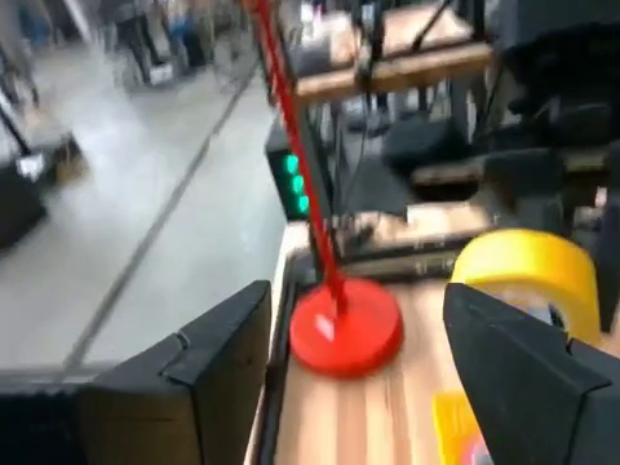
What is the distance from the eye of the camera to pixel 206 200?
2.94 meters

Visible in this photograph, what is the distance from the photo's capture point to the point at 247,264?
2.21 m

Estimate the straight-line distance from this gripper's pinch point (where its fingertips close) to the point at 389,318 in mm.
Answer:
430

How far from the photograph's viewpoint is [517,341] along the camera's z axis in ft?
0.24

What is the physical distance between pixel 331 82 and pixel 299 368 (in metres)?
1.37

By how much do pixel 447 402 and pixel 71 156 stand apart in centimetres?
445.8

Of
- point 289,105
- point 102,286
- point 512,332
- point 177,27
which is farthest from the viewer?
point 177,27

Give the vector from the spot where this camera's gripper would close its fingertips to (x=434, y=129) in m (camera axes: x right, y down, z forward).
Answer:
(0.053, -0.075, 0.113)

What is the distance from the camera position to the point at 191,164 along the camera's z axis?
3547mm

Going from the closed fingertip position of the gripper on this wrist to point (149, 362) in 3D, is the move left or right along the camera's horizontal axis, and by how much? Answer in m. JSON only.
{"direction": "left", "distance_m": 0.039}

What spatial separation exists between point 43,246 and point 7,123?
63.04 inches

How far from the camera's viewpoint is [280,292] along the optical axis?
629 mm

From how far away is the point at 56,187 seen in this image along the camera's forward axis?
3804 millimetres

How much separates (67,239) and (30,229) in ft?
1.56

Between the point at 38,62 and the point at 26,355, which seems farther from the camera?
the point at 38,62

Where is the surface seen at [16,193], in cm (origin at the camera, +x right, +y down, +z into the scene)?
(-213.3, -28.6, 308.6)

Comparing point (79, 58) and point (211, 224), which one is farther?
point (79, 58)

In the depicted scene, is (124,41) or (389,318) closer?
(389,318)

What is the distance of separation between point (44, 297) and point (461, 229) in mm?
2496

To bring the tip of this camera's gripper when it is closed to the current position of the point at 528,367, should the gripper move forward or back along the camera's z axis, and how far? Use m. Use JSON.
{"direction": "back", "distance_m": 0.040}

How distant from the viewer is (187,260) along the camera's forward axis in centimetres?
238.6

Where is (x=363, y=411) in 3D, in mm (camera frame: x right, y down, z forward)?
(59, 198, 457)

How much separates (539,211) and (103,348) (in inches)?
83.37

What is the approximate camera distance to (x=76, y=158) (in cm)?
420.2

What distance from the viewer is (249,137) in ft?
12.53

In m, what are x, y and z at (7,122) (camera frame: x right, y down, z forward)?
(-2.695, -0.983, 3.787)

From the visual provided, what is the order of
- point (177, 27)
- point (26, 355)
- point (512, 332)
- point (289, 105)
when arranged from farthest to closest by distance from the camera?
point (177, 27) → point (26, 355) → point (289, 105) → point (512, 332)
